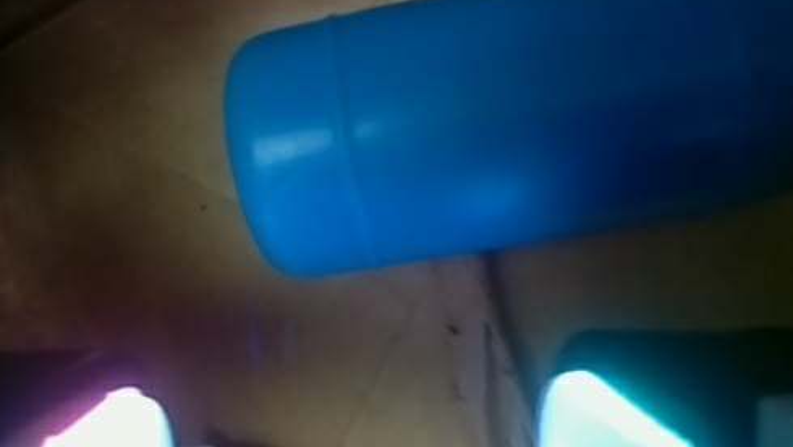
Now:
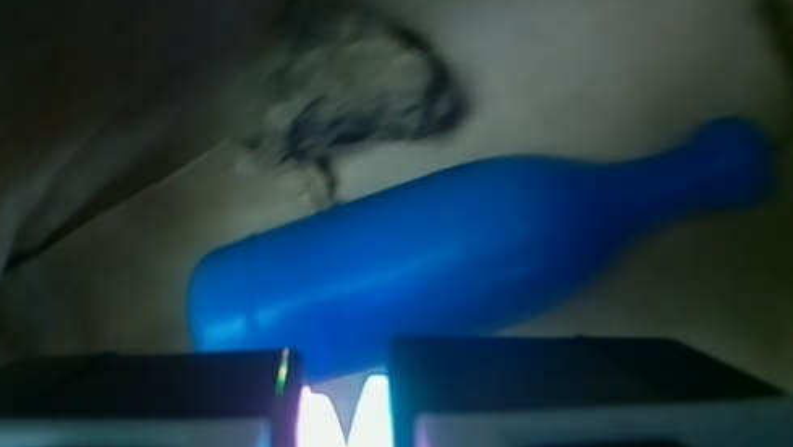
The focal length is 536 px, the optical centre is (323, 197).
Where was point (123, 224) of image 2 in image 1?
[176, 0]
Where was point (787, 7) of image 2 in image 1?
out of view
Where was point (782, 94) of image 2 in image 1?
out of view
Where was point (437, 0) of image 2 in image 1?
out of view
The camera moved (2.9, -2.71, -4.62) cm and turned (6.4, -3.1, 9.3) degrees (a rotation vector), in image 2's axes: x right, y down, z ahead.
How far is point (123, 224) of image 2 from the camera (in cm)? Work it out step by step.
Match in image 1: (176, 0)
Lens distortion: small
Corrected for the turn = (176, 0) rotated by (-6.4, 3.1, -9.3) degrees = (187, 90)
Parallax in y = 90 - 224 = -134 px
Pixels from centre = 90 - 197 = -107 px
Depth = (focal length * move down - pixels from centre * move ahead) / parallax = (536 * (-2.71) - (-107) * (-4.62)) / (-134) = (-1452.56 - 494.34) / (-134) = -1946.9 / (-134) = 14.5 cm
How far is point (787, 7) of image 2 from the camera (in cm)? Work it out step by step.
Match in image 1: out of view, so can't triangulate
Depth ≈ 8.9 cm
